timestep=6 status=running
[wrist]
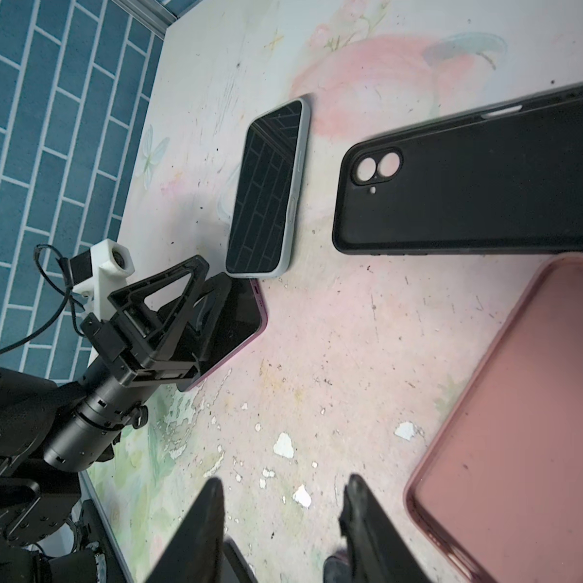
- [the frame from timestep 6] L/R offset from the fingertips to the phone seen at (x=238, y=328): Left: 3.4 centimetres.
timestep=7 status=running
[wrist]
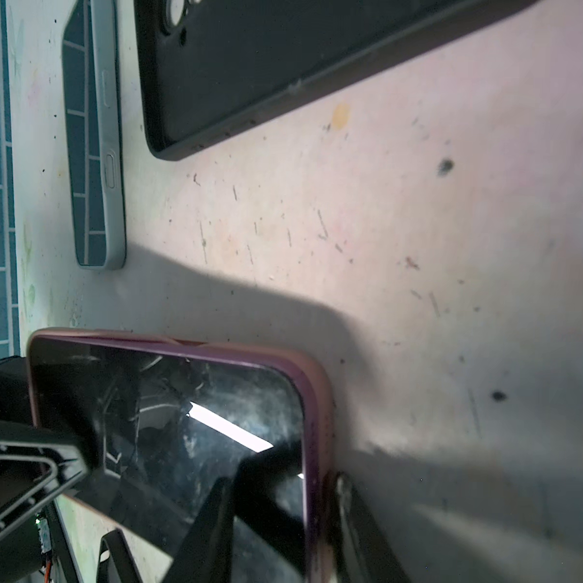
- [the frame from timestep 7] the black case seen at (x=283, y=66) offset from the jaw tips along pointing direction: 5.4 centimetres.
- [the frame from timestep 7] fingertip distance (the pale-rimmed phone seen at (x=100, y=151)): 18.9 centimetres.
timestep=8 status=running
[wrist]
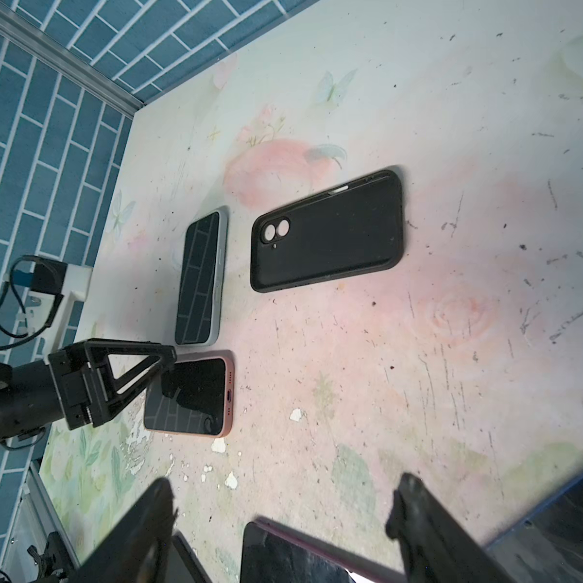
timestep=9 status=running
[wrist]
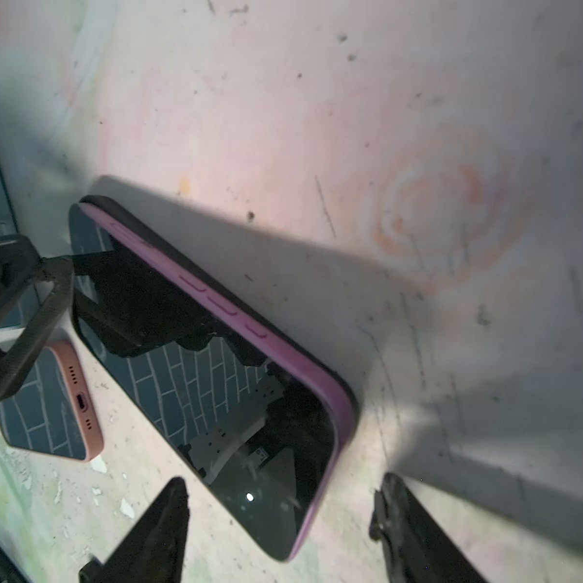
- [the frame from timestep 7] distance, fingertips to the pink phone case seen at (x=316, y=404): 2.9 centimetres.
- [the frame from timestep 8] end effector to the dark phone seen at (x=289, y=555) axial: 7.9 centimetres.
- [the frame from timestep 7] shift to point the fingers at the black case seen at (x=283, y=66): Right: 0.3 centimetres / up: 10.3 centimetres.
